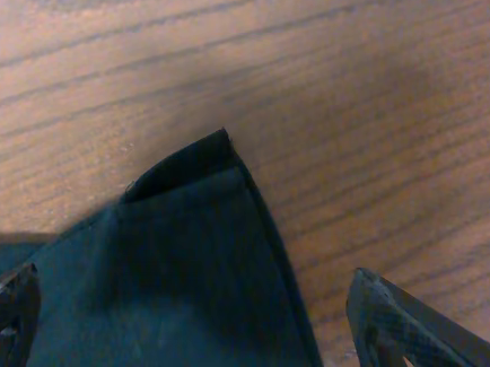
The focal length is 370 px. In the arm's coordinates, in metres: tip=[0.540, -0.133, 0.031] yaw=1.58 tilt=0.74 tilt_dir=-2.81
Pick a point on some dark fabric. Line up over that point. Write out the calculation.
Dark fabric: pixel (168, 287)
Where the gripper would land: (222, 288)
Gap right in the image ≈ -0.020 m
Gap up in the image ≈ -0.001 m
Image right, in the arm's axes = (cos(yaw), sin(yaw)) = (cos(1.58), sin(1.58)) = (-0.009, 1.000)
Image up, in the arm's axes = (-sin(yaw), cos(yaw)) = (-1.000, -0.009)
Move = gap right × image right + gap up × image up = -0.020 × (-0.009, 1.000) + (-0.001) × (-1.000, -0.009) = (0.001, -0.020) m
Target = tip + move = (0.540, -0.133) + (0.001, -0.020) = (0.541, -0.153) m
Length of the move = √(0.001² + (-0.020)²) = 0.02002 m
Lined up before the move (within 0.02 m)? 0.02002 ≥ 0.02, so no
